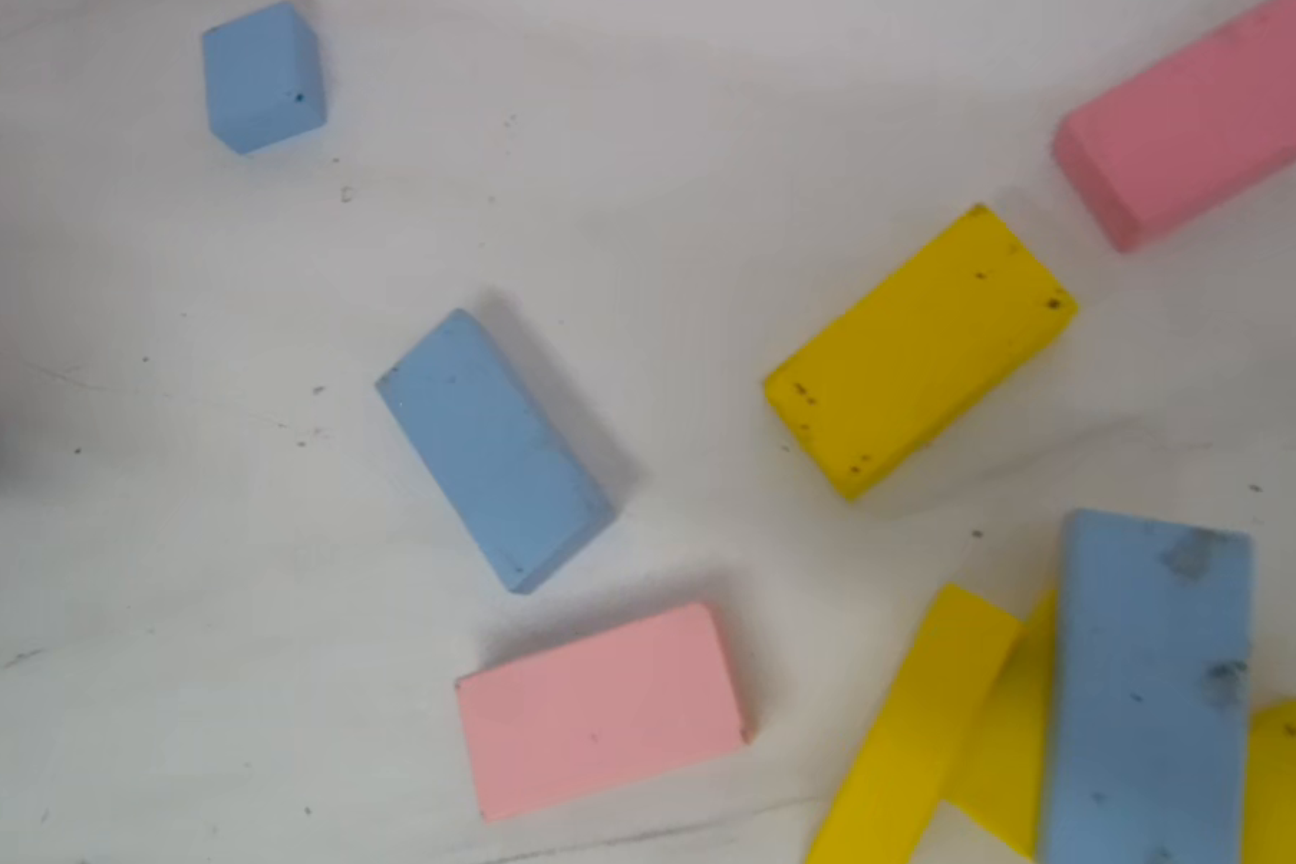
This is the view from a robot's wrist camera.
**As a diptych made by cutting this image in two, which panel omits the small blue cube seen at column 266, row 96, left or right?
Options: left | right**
right

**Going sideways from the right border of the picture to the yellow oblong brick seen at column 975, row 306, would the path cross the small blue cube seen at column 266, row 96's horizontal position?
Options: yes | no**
no

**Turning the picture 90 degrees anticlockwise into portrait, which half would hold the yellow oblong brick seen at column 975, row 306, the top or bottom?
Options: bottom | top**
top

